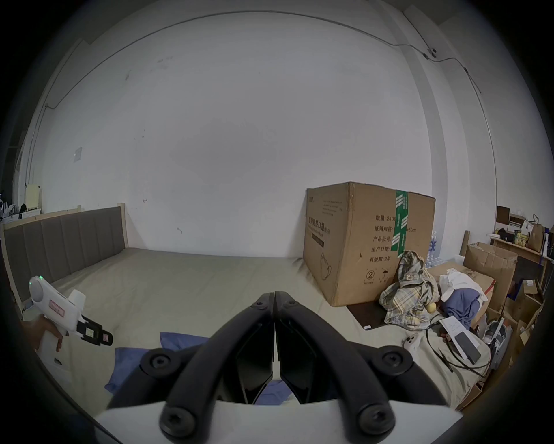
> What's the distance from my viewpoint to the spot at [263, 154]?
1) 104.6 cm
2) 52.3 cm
1
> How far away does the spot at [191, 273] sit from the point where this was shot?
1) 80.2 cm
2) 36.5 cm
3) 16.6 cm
1
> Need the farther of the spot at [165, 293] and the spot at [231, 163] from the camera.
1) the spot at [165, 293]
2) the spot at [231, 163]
2
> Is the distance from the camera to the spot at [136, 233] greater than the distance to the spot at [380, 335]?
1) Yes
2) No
1
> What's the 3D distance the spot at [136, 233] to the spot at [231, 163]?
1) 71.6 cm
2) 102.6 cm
2
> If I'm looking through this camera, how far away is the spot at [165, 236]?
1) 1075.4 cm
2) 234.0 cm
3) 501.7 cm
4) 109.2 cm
4
